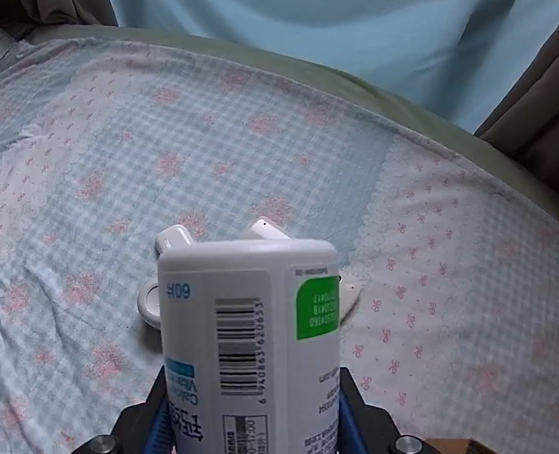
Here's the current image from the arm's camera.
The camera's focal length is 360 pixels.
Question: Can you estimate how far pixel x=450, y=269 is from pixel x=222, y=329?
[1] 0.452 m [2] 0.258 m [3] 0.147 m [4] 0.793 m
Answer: 1

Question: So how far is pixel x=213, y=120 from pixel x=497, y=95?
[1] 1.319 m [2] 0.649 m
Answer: 2

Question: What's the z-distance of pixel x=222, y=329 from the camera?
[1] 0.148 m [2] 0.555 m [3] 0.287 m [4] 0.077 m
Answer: 4

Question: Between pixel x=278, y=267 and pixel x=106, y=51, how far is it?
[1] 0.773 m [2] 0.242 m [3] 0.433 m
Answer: 1

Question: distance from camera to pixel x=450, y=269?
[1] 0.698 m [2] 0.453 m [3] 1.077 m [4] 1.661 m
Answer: 2

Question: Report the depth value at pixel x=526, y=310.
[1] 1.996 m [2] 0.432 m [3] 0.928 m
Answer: 2

